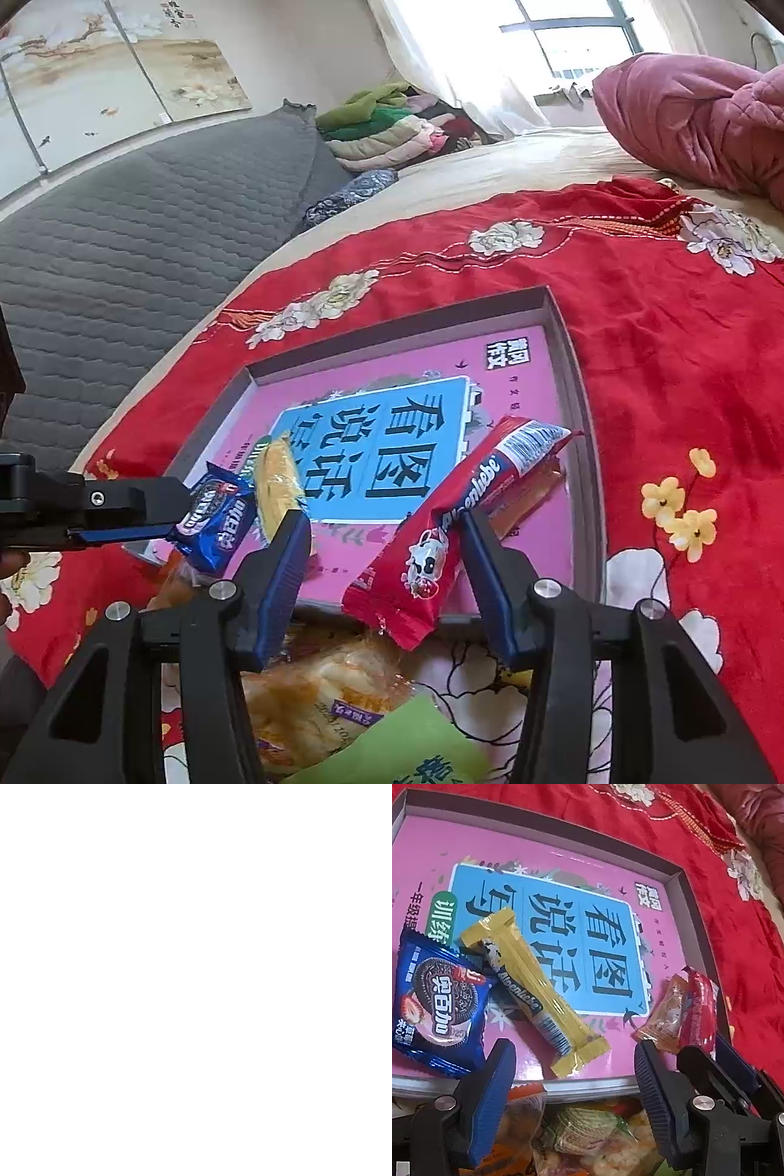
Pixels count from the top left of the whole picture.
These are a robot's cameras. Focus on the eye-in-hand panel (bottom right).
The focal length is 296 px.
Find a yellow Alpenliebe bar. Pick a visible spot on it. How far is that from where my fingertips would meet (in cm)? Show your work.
Where the fingertips would meet: at (577, 1047), depth ≈ 13.1 cm
Yellow Alpenliebe bar: at (536, 987), depth ≈ 17.3 cm
Forward = object depth - fingertip depth = 17.3 - 13.1 = 4.2 cm
Right of the fingertips ≈ -2.4 cm
Down from the fingertips ≈ -2.5 cm
Straight-line distance = √(forward² + right² + down²) = √(4.2² + (-2.4)² + (-2.5)²) = 5.4 cm
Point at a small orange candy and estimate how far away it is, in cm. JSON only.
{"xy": [667, 1016], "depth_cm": 21.4}
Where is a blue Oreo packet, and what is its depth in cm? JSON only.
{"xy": [436, 1011], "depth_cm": 14.1}
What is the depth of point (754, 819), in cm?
57.8
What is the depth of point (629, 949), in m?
0.259
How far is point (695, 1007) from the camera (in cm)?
20.6
